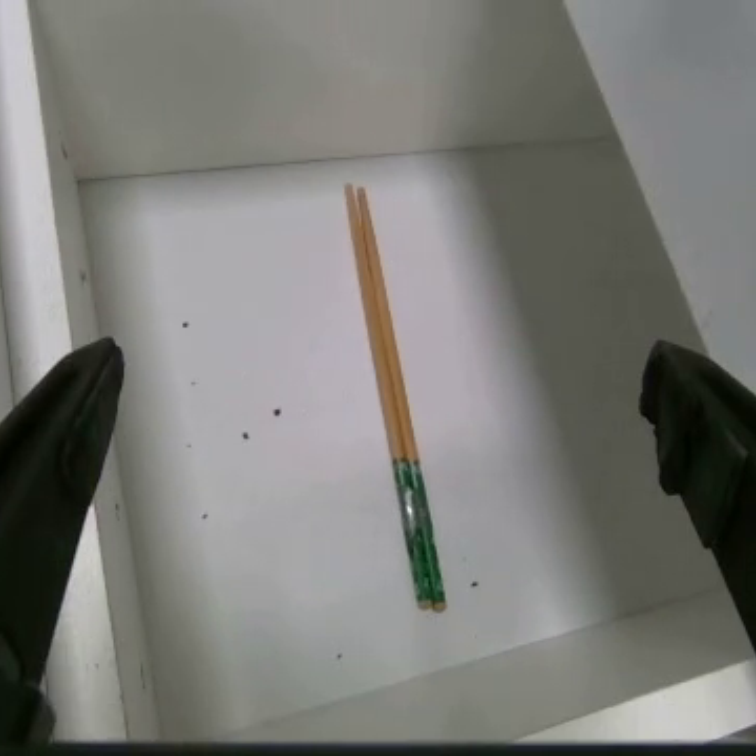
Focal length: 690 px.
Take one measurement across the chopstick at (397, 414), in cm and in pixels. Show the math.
Real size ≈ 22.3 cm
Edges: (357, 192), (432, 607)
Apparent size = sqrt((432 - 357)^2 + (607 - 192)^2) = 422 px
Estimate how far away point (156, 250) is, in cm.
36.1
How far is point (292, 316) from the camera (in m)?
0.357
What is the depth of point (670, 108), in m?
0.203
